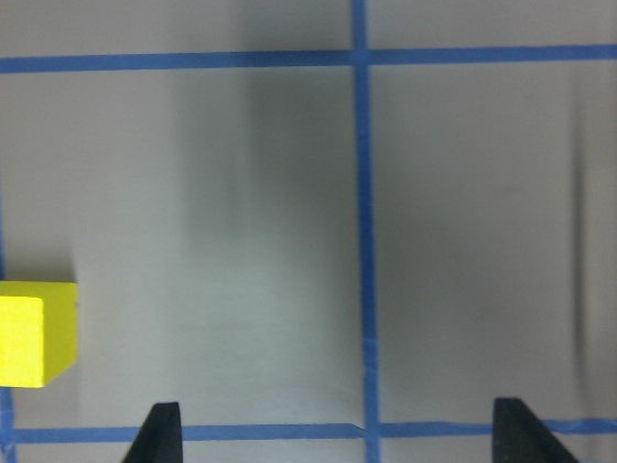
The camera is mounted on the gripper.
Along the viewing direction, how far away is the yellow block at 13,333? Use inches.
Approximately 11.7 inches
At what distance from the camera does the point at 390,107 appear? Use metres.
Approximately 0.323 metres
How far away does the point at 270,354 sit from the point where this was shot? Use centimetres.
Approximately 33.0 centimetres
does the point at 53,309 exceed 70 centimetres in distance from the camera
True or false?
False
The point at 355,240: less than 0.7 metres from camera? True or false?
True
